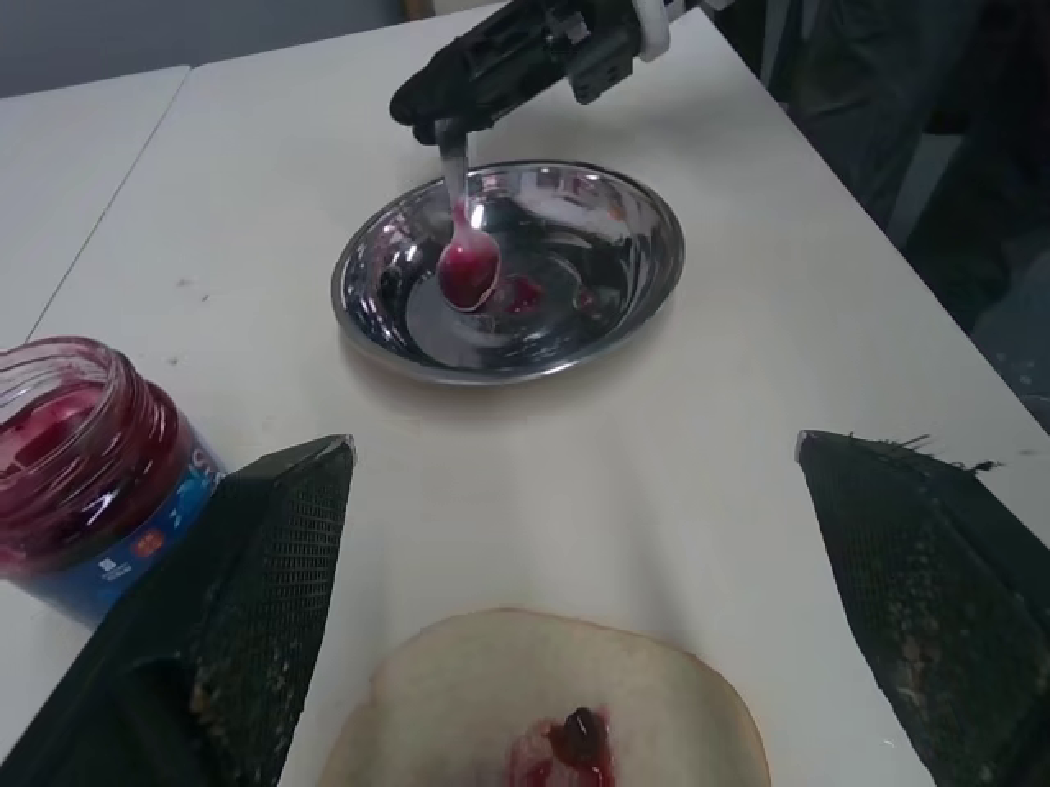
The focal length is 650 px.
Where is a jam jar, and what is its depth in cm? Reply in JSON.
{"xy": [107, 471], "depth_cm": 14.3}
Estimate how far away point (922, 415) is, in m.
0.208
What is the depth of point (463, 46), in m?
0.276
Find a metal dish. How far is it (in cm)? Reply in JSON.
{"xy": [593, 246], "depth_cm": 27.7}
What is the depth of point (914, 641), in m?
0.073
